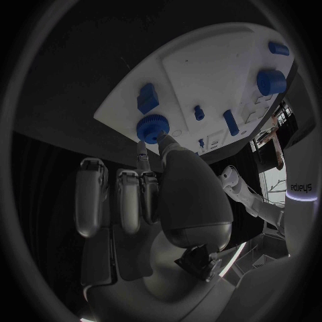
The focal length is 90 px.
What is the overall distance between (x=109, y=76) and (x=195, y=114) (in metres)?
0.12

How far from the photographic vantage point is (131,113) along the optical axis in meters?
0.12

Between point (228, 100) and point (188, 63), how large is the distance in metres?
0.09

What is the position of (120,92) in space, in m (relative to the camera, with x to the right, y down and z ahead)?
(-0.046, -0.067, 0.091)

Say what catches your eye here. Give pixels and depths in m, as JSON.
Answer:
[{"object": "gear", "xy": [153, 128], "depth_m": 0.142}]

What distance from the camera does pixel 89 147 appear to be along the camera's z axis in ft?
0.57

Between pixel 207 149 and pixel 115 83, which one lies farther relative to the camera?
pixel 207 149

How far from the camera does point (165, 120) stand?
5.61 inches

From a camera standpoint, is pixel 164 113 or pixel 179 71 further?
pixel 164 113

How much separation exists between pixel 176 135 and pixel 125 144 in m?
0.12

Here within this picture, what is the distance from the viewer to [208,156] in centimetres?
45.4

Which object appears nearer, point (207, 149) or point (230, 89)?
point (230, 89)

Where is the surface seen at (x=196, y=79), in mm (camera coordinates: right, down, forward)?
(42, -72, 78)

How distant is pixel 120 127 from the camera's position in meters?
0.15

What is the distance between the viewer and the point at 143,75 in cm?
8.1

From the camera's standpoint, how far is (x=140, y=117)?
0.449 feet

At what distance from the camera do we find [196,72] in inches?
2.78

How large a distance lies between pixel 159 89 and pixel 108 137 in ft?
0.42
